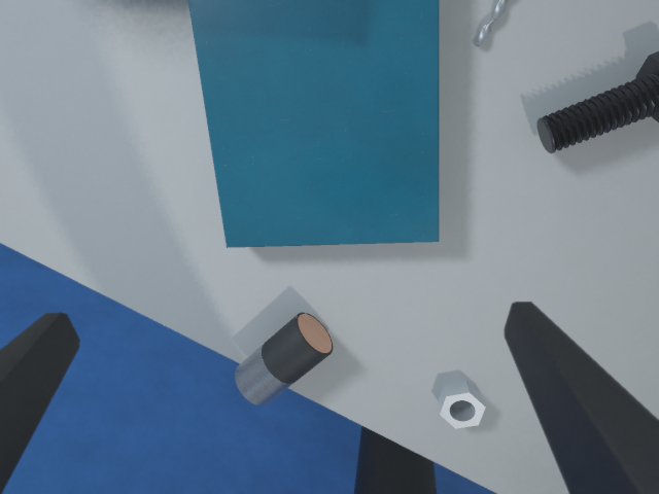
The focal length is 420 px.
<question>How far away does the nut sit from the point where this was shot? Measure in m. Digits only.</question>
<answer>0.28</answer>
<question>L/R offset to the bolt from the tips? Measure in m.</question>
<answer>0.14 right</answer>
<question>how far ahead along the gripper direction is the battery
Measure in m. Digits only.</question>
<answer>0.10</answer>
